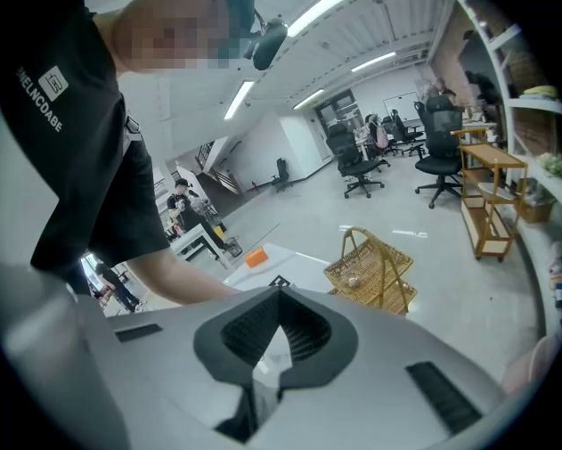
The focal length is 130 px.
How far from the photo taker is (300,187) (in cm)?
396.7

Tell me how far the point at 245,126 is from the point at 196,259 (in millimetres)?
4462

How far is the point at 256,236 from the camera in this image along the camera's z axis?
7.995ft

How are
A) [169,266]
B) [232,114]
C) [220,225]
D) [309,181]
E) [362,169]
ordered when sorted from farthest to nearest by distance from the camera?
1. [309,181]
2. [220,225]
3. [232,114]
4. [362,169]
5. [169,266]

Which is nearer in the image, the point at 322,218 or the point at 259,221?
the point at 322,218

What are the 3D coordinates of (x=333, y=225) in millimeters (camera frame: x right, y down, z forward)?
(679, 14, 1654)

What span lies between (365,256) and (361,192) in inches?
80.28

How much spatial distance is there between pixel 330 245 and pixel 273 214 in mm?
1832

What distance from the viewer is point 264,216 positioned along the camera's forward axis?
312.8 centimetres

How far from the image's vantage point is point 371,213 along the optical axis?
1.47 metres

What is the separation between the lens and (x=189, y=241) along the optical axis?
4.381 feet

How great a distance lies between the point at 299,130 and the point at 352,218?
168.63 inches

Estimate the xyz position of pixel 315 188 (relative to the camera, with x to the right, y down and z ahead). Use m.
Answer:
(0.882, -0.927, 3.250)

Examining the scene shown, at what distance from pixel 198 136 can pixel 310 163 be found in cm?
382.9

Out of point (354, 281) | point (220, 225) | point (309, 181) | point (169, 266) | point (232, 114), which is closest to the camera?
point (169, 266)

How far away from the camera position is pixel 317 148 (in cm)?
485.4

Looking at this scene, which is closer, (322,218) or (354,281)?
(354,281)

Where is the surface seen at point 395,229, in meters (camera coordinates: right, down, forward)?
(1.138, 0.052, 1.091)

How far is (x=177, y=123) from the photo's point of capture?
196.2 cm

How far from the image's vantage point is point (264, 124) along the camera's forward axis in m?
3.95

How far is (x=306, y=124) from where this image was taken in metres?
4.40

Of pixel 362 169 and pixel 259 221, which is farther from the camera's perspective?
pixel 259 221

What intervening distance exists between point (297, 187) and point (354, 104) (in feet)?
12.61
